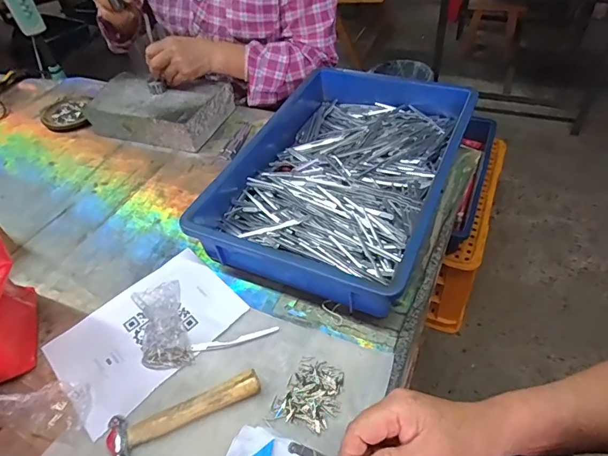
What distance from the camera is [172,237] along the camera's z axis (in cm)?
61.6

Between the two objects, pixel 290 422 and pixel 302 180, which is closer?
pixel 290 422

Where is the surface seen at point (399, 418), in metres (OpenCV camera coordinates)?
(0.065, 0.129, 0.291)

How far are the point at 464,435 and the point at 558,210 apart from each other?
1.147 meters

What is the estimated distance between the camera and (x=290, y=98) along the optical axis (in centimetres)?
79.0

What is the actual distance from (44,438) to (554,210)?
129.3 cm

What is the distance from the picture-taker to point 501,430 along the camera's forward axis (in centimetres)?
28.9

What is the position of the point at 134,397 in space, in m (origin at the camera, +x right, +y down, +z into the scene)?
(-0.182, 0.182, 0.461)

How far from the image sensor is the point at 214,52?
75.1 centimetres

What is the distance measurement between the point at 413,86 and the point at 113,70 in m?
1.716

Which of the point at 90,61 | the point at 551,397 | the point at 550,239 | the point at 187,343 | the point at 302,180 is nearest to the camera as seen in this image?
the point at 551,397

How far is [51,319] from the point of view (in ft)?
1.754

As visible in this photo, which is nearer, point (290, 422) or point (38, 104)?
point (290, 422)

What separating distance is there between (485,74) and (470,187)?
3.133 ft

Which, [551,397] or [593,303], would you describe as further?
[593,303]

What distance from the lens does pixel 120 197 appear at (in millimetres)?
678

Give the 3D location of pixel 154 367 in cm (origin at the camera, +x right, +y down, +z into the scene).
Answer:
(-16.6, 15.6, 47.9)

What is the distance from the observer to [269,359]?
1.577ft

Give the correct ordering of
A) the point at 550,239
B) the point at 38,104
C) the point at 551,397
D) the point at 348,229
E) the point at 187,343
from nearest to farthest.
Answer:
the point at 551,397, the point at 187,343, the point at 348,229, the point at 38,104, the point at 550,239

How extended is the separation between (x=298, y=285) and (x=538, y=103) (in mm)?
1290

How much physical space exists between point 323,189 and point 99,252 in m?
0.333

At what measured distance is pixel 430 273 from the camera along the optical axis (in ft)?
1.706

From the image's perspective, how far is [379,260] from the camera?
1.717 feet
